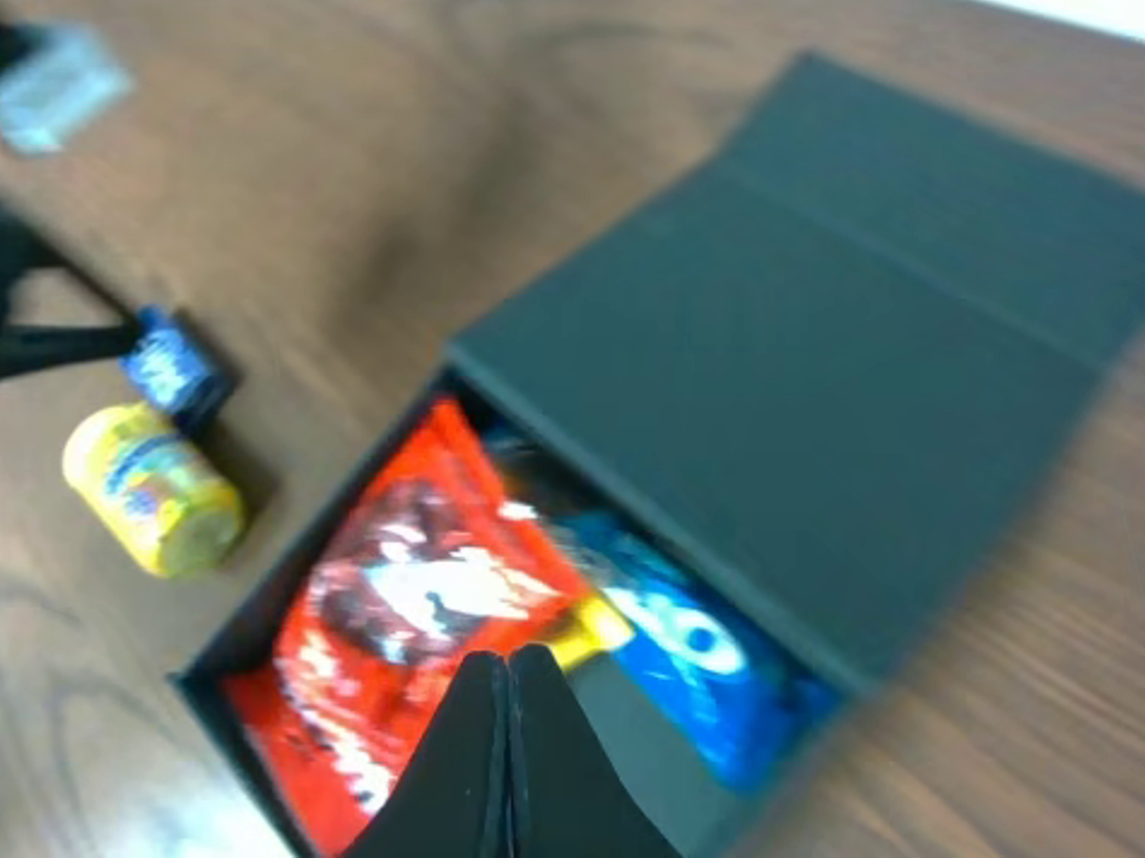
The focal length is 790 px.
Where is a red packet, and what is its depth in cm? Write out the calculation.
Position in the image: (442, 582)
Edges: (266, 756), (509, 502)
Size in the image = √((509 - 266)² + (756 - 502)²) = 352 px
Real size ≈ 14.1 cm
Depth = focal length · real size / size in the image = 790 · 14.1 / 352 = 31.6 cm
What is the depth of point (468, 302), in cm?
42.3
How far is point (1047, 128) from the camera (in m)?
0.348
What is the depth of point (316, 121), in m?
0.501
